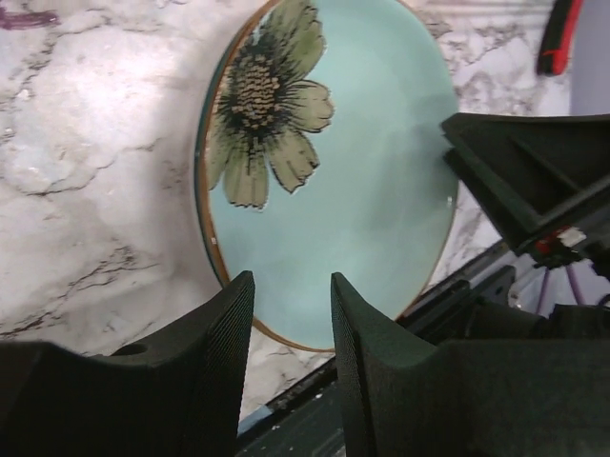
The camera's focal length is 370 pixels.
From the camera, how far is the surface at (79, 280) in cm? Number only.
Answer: 15.1
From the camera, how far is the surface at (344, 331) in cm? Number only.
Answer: 9.5
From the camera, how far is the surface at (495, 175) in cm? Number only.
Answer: 19.4
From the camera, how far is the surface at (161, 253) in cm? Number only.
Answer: 17.1
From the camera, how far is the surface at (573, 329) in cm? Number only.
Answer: 28.5
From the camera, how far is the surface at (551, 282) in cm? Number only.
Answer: 51.6
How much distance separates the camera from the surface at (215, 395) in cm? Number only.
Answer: 8.8
